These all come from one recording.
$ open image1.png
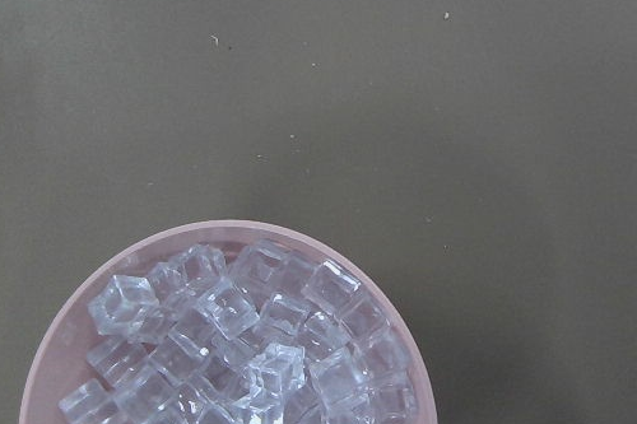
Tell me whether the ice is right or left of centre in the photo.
left

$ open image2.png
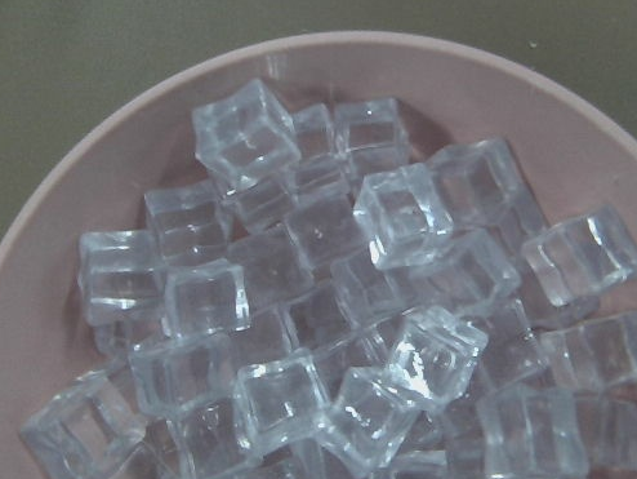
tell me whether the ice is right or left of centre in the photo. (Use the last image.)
right

